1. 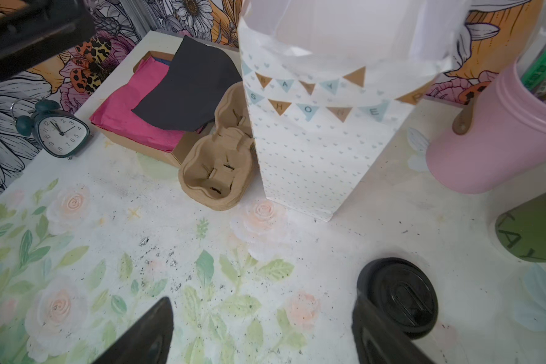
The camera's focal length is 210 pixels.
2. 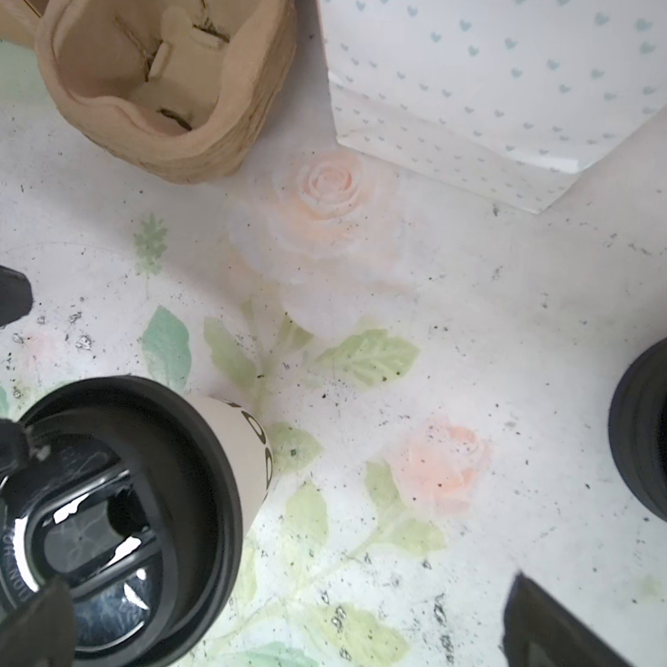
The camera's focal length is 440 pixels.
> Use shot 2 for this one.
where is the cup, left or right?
left
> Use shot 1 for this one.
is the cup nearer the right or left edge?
right
